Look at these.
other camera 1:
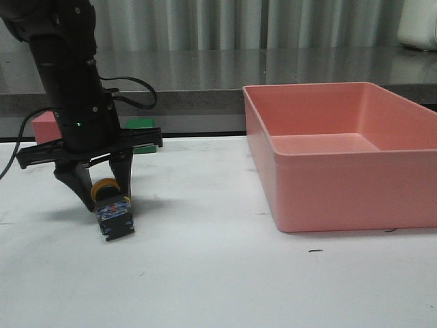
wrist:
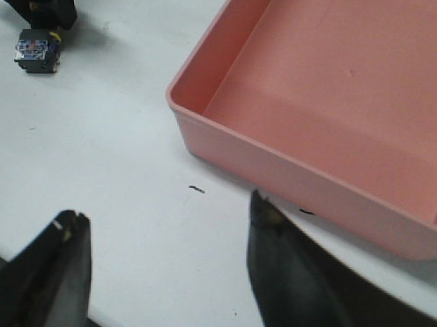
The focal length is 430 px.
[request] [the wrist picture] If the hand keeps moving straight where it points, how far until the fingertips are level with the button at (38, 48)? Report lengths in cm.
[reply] about 35.3 cm
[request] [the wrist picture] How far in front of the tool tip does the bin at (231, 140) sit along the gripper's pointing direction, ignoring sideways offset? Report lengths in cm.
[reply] about 19.7 cm
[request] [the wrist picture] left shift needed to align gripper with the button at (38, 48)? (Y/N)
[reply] Y
